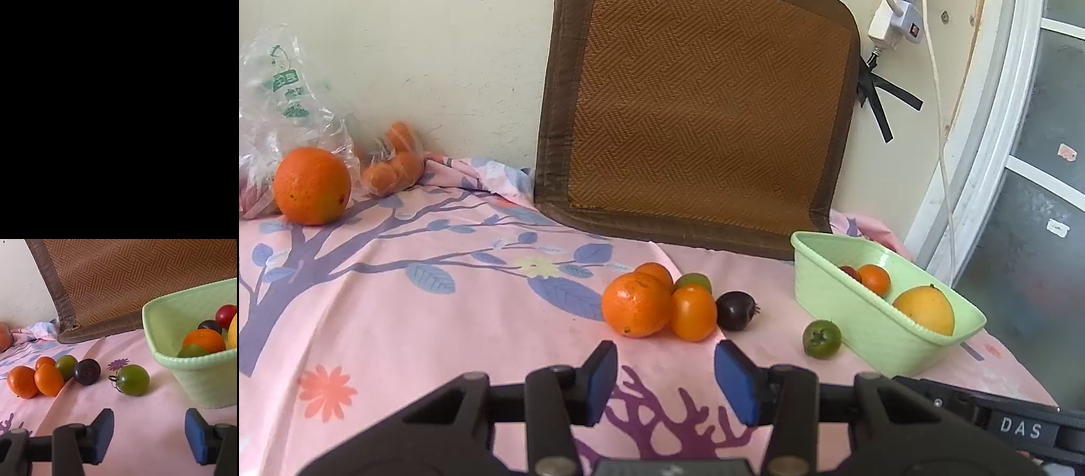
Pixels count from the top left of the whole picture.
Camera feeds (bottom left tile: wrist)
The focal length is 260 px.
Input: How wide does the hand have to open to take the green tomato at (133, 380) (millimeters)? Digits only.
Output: 30
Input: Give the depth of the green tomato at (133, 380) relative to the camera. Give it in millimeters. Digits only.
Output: 223
